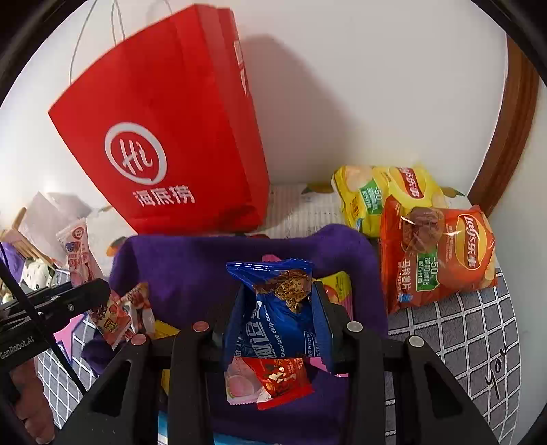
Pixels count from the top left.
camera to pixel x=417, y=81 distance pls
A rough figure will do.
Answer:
19 cm
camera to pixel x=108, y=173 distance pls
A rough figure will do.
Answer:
19 cm
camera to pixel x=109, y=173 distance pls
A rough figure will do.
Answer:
19 cm
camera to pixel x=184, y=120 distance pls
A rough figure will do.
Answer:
15 cm
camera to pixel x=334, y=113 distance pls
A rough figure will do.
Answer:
25 cm
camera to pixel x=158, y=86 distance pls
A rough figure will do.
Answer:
12 cm
